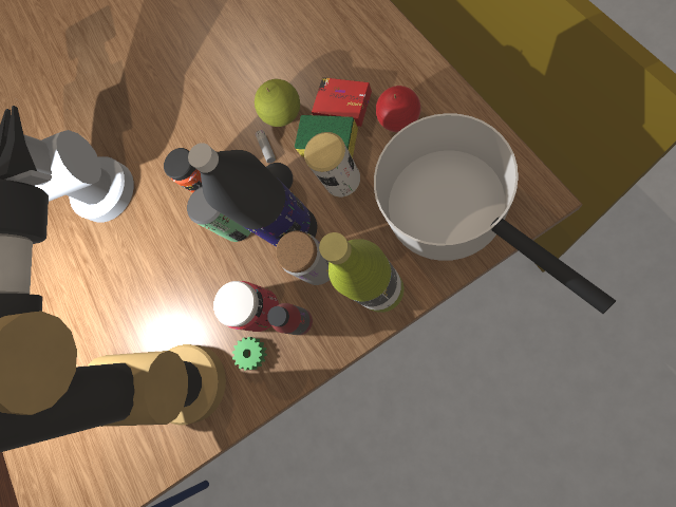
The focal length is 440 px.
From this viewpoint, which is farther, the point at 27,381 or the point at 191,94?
the point at 191,94

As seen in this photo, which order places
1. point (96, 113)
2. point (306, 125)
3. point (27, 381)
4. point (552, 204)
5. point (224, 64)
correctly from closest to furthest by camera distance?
point (27, 381)
point (552, 204)
point (306, 125)
point (224, 64)
point (96, 113)

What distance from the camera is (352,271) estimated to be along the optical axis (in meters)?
0.507

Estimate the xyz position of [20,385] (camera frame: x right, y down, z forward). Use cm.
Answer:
(-30.3, 12.6, 42.5)

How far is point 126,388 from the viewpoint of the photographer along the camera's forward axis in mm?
575

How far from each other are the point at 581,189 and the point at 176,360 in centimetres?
83.3

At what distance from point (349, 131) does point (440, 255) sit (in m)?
0.271

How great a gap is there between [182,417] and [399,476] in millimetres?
1012

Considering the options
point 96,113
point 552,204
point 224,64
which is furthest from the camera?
point 96,113

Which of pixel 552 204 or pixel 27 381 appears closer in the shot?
pixel 27 381

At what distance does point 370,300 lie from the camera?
58.5 centimetres

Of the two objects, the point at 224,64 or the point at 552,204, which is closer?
the point at 552,204

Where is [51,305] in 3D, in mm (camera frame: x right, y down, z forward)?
(-581, 106, 901)

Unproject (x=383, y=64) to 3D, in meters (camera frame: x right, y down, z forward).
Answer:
(0.086, -0.351, 0.829)

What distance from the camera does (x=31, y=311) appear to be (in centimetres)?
46.2

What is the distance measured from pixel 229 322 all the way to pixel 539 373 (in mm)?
1169

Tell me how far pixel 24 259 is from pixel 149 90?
61.1 centimetres

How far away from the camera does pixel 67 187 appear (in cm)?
78.6

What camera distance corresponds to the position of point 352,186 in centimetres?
76.2

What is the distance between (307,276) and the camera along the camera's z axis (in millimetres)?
684

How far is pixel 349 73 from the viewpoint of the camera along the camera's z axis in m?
0.844

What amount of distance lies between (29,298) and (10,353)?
0.064 m

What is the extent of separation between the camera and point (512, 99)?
930 mm
